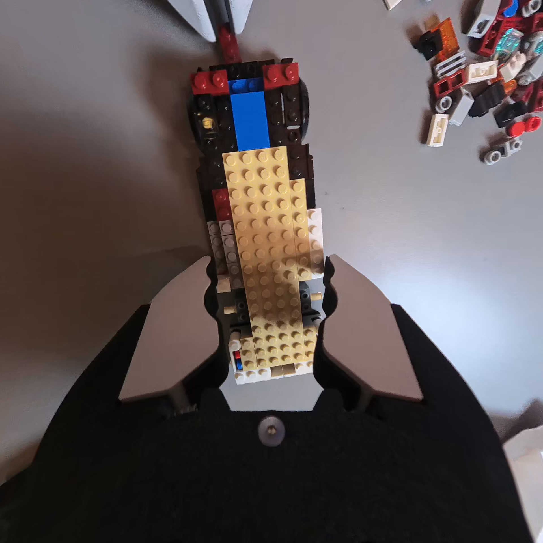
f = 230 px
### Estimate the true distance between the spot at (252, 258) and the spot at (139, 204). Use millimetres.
74mm

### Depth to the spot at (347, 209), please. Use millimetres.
145mm

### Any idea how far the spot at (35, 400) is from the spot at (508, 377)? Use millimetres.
376mm

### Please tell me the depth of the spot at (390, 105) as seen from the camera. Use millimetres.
130mm

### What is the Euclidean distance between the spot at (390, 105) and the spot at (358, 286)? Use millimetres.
110mm

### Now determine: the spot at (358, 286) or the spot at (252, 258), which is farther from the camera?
the spot at (252, 258)

